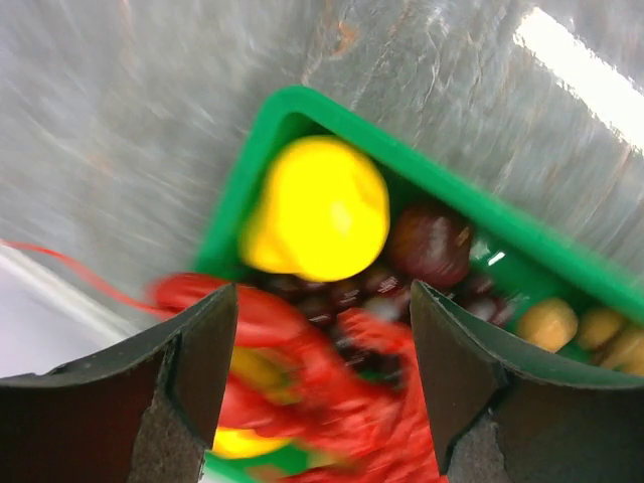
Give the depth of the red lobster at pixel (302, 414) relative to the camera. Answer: The red lobster at pixel (302, 414) sits about 21.5 cm away.
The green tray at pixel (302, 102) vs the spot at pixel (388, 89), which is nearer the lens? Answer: Looks like the green tray at pixel (302, 102).
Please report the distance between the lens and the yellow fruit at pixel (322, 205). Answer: Around 18.5 cm.
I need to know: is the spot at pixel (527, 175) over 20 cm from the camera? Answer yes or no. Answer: yes
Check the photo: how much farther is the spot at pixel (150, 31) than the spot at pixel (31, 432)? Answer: 18.3 cm more distance.
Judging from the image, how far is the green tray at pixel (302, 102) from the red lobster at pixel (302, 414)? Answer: It comes to 16.2 cm.
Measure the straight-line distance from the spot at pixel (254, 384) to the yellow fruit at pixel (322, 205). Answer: About 11.1 cm apart.
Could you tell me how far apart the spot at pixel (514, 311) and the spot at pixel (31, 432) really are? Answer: 22.9 cm or so.
